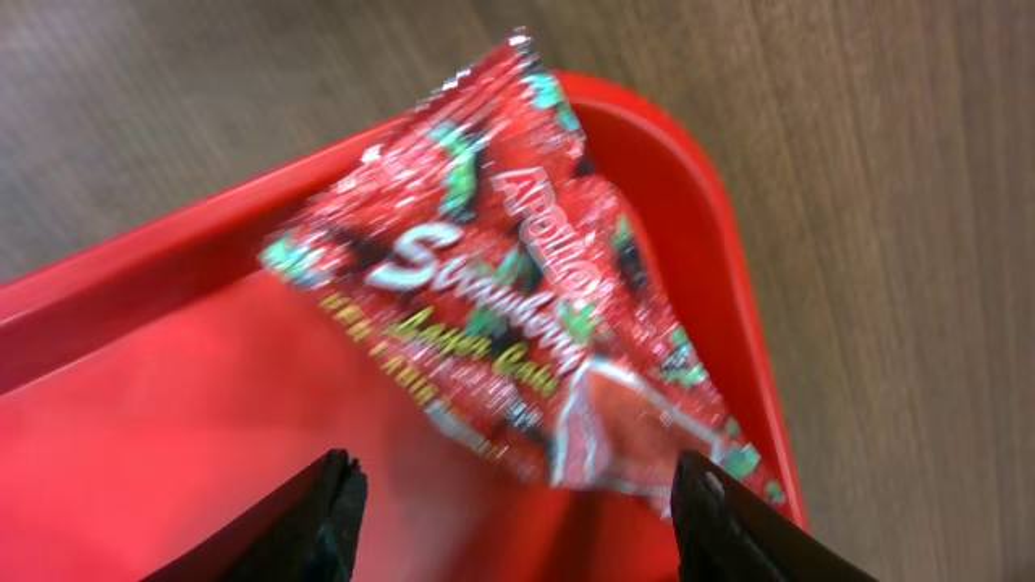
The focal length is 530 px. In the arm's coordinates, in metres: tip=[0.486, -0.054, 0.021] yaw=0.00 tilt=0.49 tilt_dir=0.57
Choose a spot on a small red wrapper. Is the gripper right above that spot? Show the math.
Small red wrapper: at (461, 251)
Spot straight below the gripper: (460, 411)
Error right in the picture: about -0.007 m
Error up in the picture: about 0.040 m
Picture right, in the arm's axes = (cos(yaw), sin(yaw)) = (cos(0.00), sin(0.00)) = (1.000, 0.000)
Picture up, in the arm's axes = (-sin(yaw), cos(yaw)) = (0.000, 1.000)
Move = error right * picture right + error up * picture up = -0.007 * (1.000, 0.000) + 0.040 * (0.000, 1.000) = (-0.007, 0.040) m
New position = tip + move = (0.486, -0.054) + (-0.007, 0.040) = (0.479, -0.014) m
Distance to move = sqrt((-0.007)^2 + 0.040^2) = 0.041 m
Lined up (within 0.02 m)? 0.041 >= 0.02, so no
